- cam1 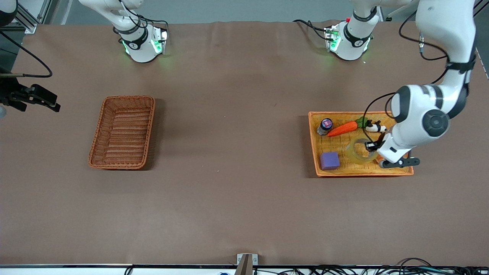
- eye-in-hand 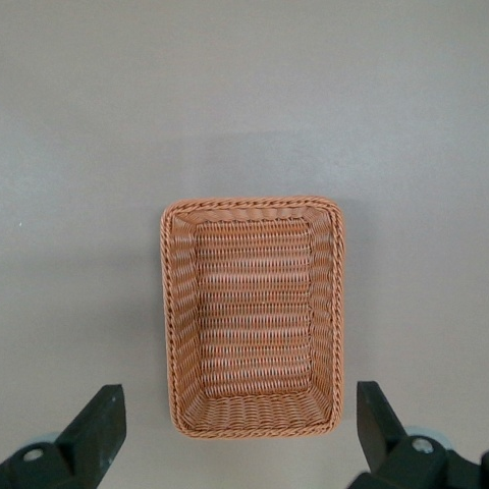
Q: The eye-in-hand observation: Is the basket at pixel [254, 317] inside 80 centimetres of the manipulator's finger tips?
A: Yes.
